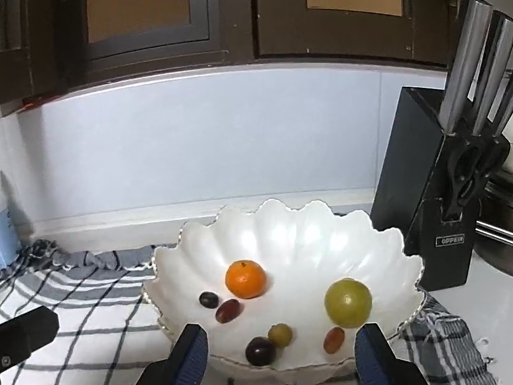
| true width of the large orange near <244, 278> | 4.7 cm |
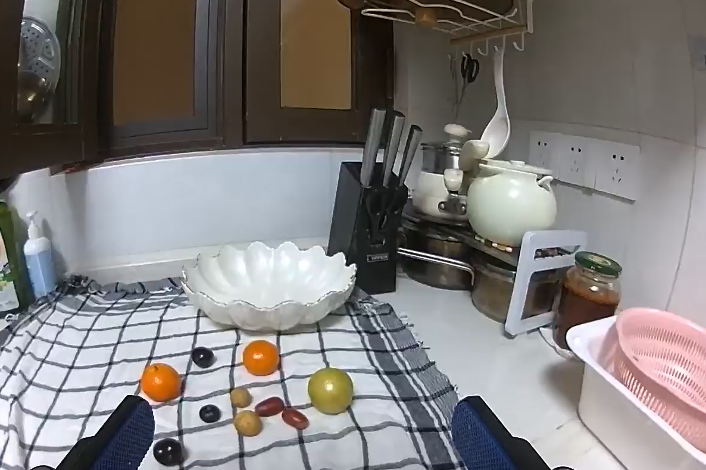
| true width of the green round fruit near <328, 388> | 4.6 cm |
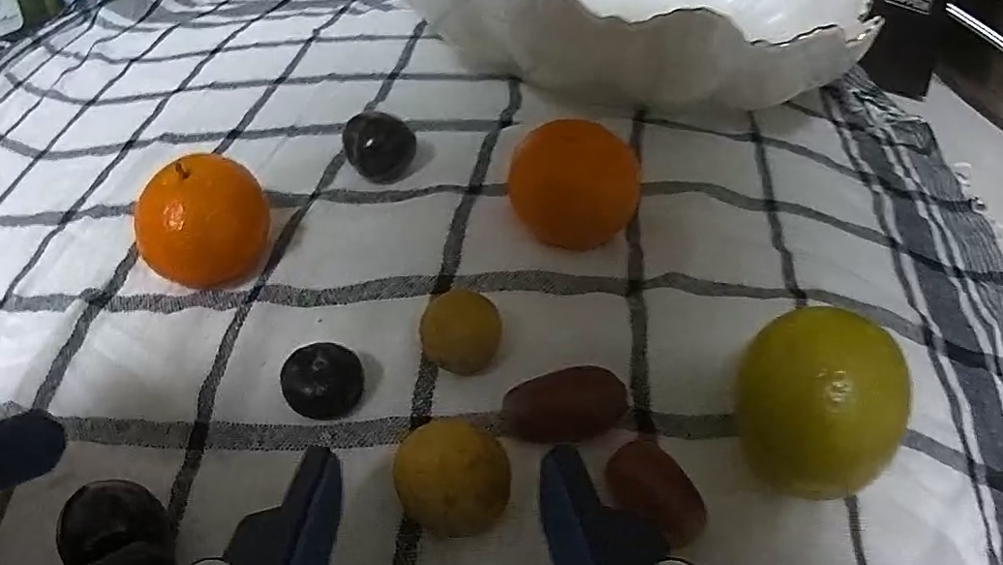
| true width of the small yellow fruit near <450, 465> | 2.5 cm |
